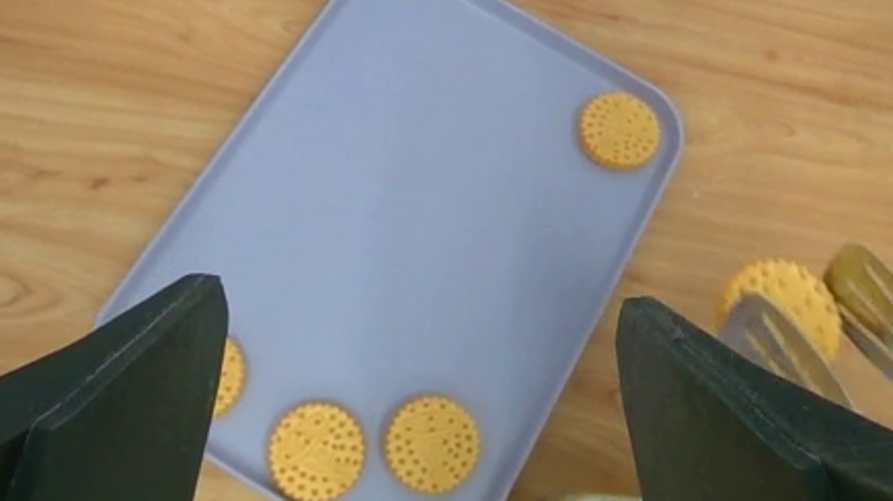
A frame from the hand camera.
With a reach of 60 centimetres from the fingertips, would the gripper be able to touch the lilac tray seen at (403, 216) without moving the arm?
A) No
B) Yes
B) Yes
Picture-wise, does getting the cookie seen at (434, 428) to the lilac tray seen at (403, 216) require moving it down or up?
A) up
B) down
A) up
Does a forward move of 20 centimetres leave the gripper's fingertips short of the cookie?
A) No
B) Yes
A) No
